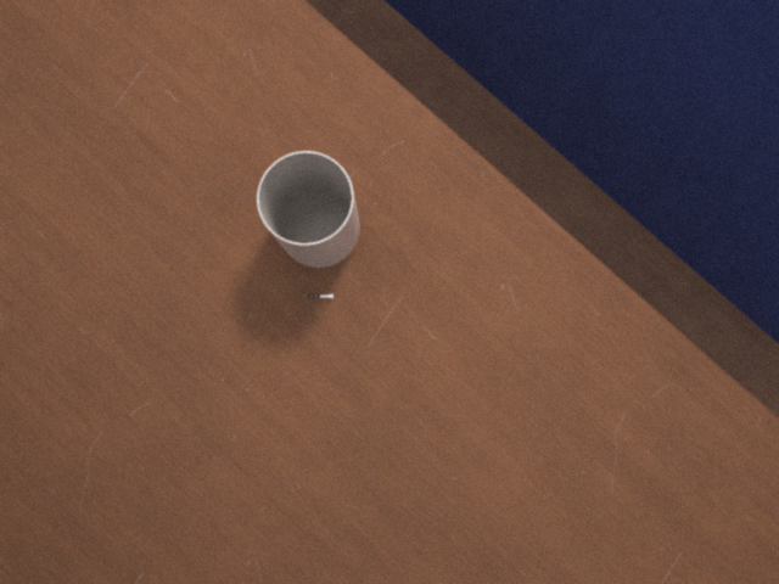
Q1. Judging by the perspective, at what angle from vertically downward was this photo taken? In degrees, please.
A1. 7

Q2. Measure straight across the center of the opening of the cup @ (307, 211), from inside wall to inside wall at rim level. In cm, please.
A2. 7

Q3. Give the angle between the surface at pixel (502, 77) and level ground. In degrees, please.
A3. 90

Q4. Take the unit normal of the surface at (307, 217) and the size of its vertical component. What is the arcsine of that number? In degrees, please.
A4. 90

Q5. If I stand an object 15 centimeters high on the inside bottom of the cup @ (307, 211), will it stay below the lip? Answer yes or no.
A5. no

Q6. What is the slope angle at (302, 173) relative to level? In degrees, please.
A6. 90

